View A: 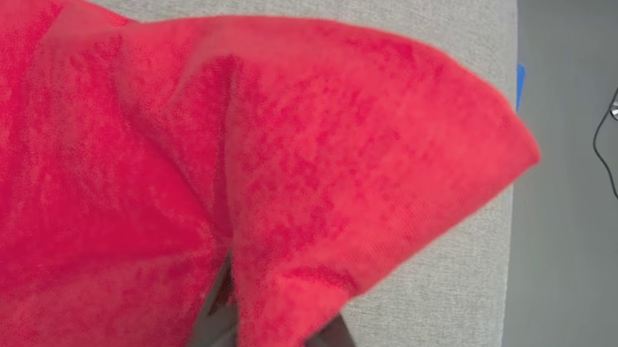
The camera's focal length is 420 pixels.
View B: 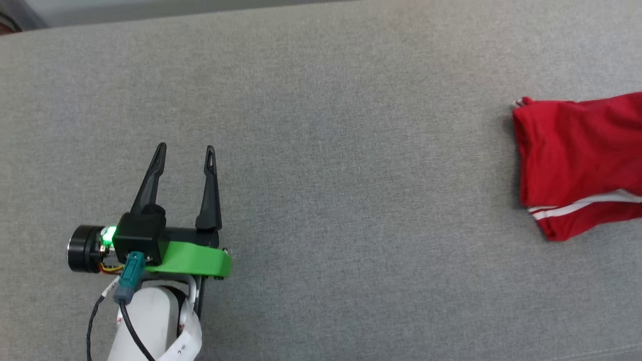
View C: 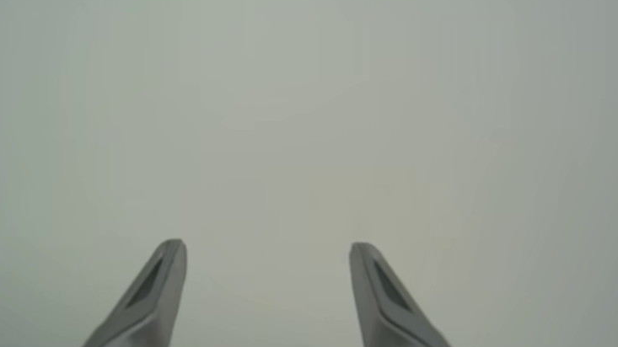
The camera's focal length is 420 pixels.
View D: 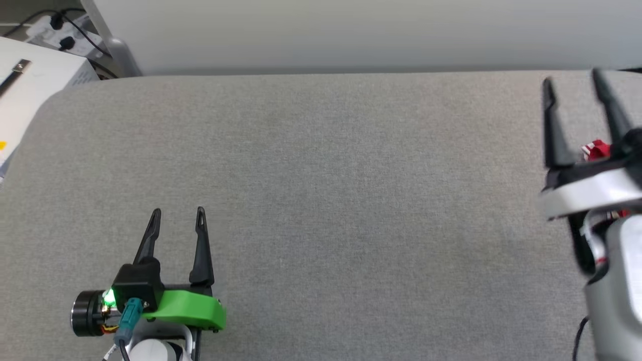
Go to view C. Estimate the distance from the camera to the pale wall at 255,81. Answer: The camera is 525 mm from the pale wall at 255,81.
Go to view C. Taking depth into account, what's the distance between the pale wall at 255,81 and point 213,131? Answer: Best guess: 84 mm.
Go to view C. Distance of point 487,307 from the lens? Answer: Maybe 545 mm.
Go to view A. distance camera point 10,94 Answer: I'd say 153 mm.
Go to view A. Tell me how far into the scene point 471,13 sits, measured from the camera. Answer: I'd estimate 302 mm.
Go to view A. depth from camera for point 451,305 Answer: The depth is 241 mm.
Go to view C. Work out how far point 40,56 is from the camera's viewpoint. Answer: Roughly 543 mm from the viewpoint.
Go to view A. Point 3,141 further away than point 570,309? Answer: No.
